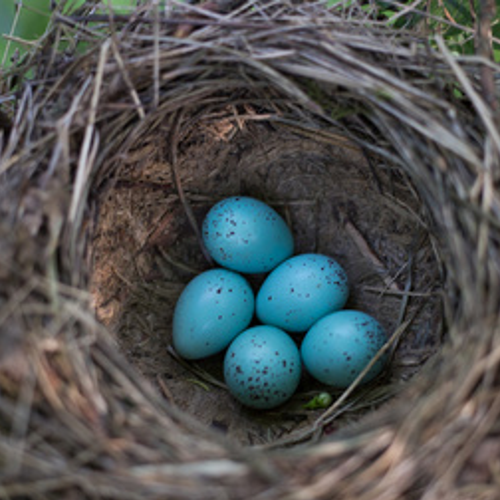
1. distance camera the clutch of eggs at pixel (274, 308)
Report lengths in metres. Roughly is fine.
0.30 metres.
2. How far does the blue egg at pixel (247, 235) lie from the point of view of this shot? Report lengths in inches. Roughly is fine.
11 inches.
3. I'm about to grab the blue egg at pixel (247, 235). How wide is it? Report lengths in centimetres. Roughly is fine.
2 centimetres.
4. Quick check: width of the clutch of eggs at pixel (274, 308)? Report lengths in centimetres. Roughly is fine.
6 centimetres.
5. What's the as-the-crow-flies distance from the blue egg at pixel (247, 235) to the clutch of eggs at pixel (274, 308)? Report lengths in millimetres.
23 millimetres.
